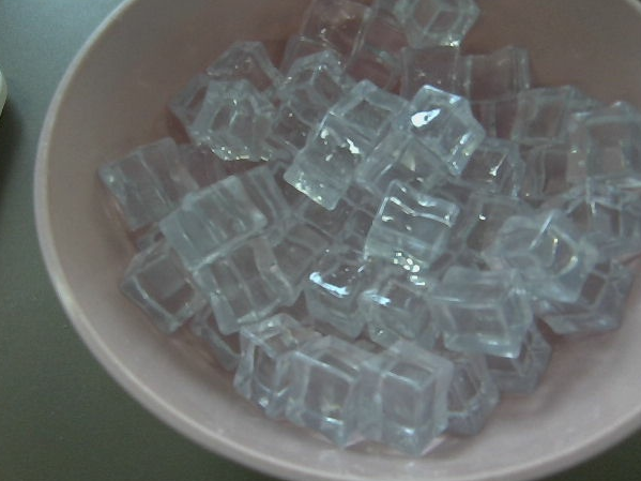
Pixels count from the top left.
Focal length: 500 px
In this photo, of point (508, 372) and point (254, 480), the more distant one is point (254, 480).
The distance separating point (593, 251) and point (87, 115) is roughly 16.8 cm.
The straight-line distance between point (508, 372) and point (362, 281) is 5.6 cm.
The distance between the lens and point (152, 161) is 17.3 cm.
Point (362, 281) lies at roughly 17.6 cm from the camera.
